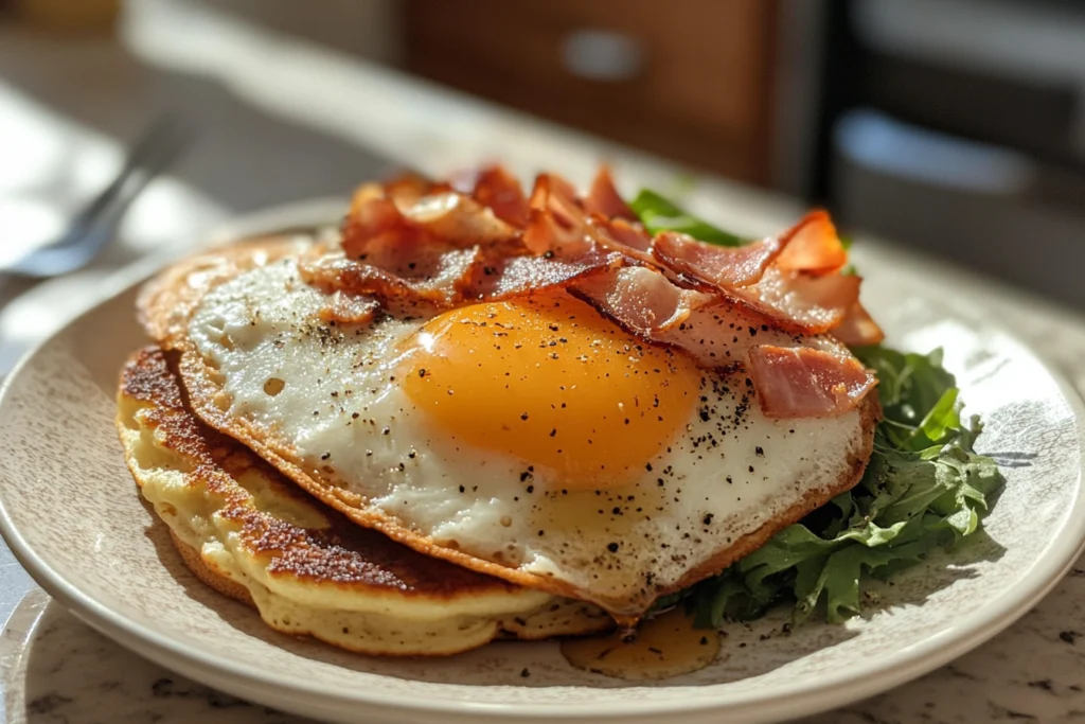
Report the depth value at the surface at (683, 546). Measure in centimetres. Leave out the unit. 24.7
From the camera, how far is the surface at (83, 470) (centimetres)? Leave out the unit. 26.3
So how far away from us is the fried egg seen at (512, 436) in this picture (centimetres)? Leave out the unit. 25.2
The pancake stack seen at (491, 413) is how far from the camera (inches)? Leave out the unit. 10.0
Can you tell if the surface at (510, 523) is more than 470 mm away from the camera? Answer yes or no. no
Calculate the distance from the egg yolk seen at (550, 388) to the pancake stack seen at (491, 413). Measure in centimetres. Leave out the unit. 1.0
